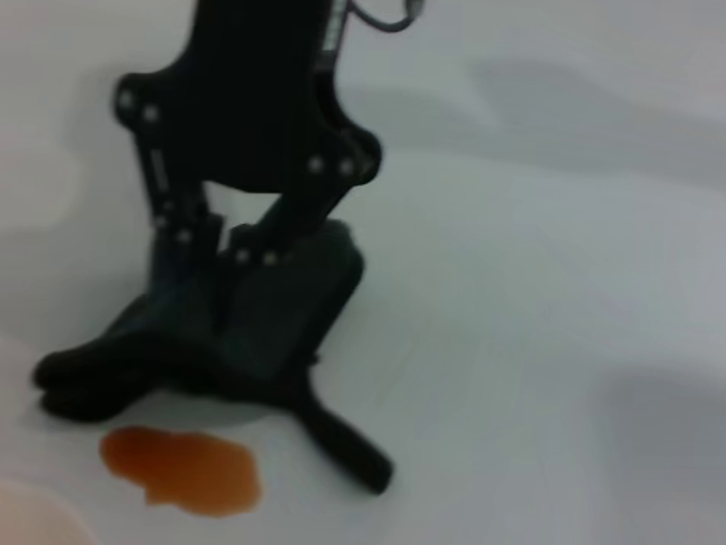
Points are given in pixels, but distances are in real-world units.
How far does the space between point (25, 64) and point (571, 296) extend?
0.31 meters

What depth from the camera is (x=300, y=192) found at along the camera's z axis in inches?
11.30

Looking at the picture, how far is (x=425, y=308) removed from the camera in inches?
15.52

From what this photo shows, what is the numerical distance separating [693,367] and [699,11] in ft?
1.33

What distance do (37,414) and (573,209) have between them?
278 mm

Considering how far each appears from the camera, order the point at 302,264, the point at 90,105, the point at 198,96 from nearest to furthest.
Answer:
the point at 198,96 < the point at 302,264 < the point at 90,105

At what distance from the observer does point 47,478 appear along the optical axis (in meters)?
0.30

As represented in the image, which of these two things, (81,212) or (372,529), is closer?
(372,529)

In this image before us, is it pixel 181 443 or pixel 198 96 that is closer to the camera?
pixel 198 96

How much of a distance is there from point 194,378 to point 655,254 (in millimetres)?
241

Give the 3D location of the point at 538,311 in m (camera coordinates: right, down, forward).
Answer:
(0.076, 0.017, 0.404)

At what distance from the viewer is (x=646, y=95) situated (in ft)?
1.91

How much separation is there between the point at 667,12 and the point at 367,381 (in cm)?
46.2

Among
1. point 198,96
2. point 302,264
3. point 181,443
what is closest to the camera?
point 198,96

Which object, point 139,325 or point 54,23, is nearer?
point 139,325

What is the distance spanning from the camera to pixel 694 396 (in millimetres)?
377

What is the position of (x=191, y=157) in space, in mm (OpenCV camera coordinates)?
(-53, -35, 285)

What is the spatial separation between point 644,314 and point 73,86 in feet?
1.02

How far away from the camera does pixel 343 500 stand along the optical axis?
310mm

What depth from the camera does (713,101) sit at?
0.59 meters

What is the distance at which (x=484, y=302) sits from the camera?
0.40 metres

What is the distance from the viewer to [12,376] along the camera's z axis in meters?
0.33

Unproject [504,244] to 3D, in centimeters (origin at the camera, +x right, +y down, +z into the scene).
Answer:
(6.6, -1.3, 43.8)
